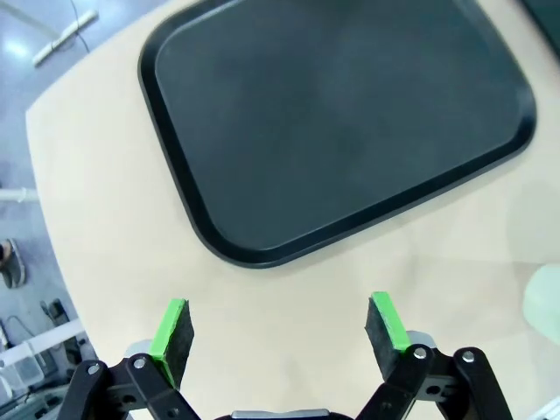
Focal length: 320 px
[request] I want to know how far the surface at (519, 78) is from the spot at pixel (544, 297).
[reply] 8.8 inches
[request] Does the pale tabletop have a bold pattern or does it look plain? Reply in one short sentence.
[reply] The pale tabletop looks plain, with no bold pattern.
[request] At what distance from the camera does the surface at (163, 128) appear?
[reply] 10.5 inches
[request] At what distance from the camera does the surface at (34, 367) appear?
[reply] 48.9 inches
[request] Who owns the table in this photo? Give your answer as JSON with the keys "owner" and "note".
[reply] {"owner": null, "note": "The photo can't show who owns the table."}
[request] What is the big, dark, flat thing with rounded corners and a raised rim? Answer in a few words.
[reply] A dark serving tray.
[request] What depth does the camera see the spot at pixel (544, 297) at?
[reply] 9.2 inches
